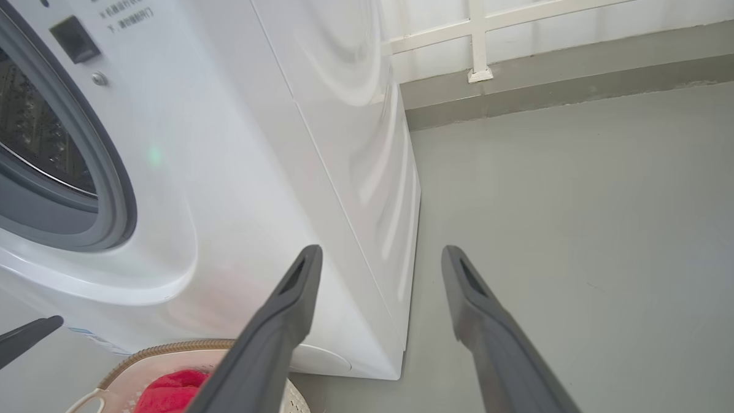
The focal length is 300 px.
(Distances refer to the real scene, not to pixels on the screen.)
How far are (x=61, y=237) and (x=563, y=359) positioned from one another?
62.5 cm

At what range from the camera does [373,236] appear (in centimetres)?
34.0

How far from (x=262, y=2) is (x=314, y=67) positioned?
0.063 metres

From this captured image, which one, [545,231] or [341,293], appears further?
[545,231]

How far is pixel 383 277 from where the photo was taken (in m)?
0.364

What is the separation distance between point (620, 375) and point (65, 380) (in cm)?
98.1

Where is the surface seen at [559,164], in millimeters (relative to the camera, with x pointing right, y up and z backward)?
(425, 93, -653)

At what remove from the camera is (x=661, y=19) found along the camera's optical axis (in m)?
0.814

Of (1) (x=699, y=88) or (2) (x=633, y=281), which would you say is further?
(1) (x=699, y=88)

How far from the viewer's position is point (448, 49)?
924 mm

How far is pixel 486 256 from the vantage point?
0.533m

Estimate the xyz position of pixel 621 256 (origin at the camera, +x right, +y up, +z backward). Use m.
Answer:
(0.398, -0.079, -0.455)

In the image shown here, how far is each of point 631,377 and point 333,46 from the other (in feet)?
1.624

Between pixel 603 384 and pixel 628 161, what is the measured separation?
1.556 ft

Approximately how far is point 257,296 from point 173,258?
0.326ft

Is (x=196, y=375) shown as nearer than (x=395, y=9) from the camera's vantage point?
Yes

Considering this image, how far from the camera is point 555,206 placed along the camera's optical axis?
0.571 metres

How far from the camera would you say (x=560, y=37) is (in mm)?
898

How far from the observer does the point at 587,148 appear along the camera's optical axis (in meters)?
0.666

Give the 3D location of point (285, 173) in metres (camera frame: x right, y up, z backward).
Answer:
(-0.052, 0.020, -0.191)

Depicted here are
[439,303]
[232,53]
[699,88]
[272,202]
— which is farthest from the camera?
[699,88]

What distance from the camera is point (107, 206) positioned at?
270 millimetres

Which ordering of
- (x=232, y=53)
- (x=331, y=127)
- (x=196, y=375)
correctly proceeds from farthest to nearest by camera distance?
1. (x=196, y=375)
2. (x=331, y=127)
3. (x=232, y=53)
